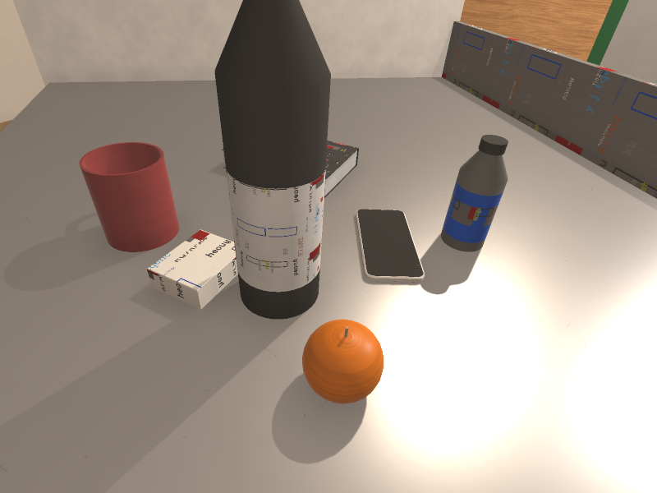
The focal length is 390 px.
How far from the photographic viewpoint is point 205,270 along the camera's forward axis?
41.6cm

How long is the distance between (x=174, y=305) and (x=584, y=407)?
0.405 meters

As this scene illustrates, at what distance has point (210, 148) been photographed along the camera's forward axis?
72.5cm

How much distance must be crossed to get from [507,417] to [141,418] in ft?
1.002

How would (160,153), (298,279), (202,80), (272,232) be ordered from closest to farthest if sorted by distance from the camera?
(272,232) → (298,279) → (160,153) → (202,80)

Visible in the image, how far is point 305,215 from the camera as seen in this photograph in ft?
1.110

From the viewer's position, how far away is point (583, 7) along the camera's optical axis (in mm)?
2167

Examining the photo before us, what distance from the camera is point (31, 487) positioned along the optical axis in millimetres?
271

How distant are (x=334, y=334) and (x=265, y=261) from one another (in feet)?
0.313

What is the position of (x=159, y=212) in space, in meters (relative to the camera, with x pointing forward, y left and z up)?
(0.467, 0.203, 0.041)

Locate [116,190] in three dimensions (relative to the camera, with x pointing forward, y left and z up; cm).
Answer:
(42.4, 23.2, 6.2)

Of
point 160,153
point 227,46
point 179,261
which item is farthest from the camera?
point 160,153

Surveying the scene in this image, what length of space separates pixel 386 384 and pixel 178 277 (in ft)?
0.773

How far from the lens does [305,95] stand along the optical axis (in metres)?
0.274

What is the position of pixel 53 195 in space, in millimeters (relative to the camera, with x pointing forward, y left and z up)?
(568, 403, 75)

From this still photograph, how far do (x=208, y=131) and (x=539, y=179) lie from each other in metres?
0.643

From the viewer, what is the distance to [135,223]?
0.454m

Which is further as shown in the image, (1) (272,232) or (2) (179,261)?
(2) (179,261)

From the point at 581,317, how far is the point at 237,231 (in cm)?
38.4

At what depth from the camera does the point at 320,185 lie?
337 millimetres

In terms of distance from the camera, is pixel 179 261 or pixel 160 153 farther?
pixel 160 153

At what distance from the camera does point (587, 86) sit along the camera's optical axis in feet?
2.508
